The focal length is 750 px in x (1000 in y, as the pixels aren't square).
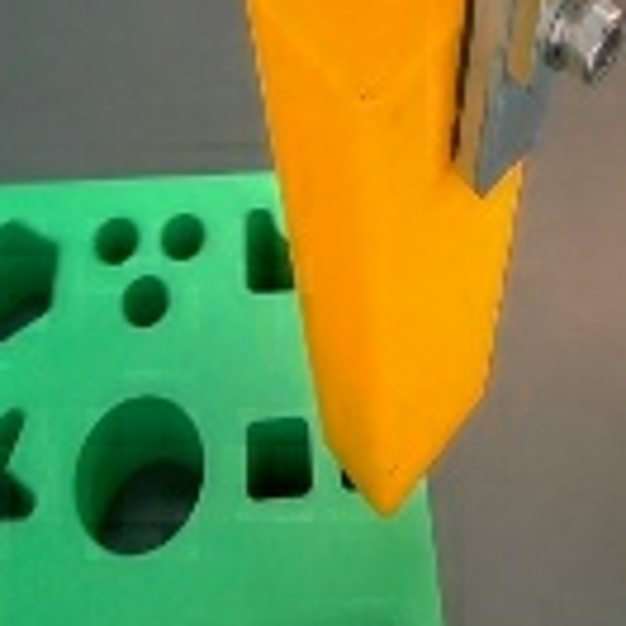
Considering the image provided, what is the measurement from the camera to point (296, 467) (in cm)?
35.3

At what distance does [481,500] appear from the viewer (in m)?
0.367

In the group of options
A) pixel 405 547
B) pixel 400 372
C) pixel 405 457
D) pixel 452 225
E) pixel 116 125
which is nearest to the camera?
pixel 452 225

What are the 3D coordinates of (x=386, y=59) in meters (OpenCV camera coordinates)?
(0.012, -0.030, 0.115)

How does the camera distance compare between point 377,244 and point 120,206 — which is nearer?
point 377,244

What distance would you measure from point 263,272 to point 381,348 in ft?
0.796

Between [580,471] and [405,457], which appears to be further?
[580,471]

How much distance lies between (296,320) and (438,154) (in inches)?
8.61

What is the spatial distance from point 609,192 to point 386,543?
0.800 ft

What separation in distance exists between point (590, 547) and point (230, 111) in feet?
0.931

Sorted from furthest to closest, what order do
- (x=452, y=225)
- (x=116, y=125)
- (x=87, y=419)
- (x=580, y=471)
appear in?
(x=116, y=125), (x=580, y=471), (x=87, y=419), (x=452, y=225)

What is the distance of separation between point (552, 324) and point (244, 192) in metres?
0.178

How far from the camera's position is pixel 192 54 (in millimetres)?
491

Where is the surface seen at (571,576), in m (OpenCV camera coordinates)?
(0.122, 0.093, 0.351)

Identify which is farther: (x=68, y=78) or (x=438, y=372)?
(x=68, y=78)

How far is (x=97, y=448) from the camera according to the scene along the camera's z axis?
13.18 inches

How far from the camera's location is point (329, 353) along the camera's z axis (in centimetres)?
18.8

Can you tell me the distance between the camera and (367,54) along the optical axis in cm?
11.5

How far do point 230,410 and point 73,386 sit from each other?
68 mm

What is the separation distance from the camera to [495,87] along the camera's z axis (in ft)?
0.384

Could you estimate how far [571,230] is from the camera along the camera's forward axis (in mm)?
435

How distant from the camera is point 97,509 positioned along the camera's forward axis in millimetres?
348

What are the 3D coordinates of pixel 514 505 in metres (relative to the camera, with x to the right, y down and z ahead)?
(0.099, 0.071, 0.366)
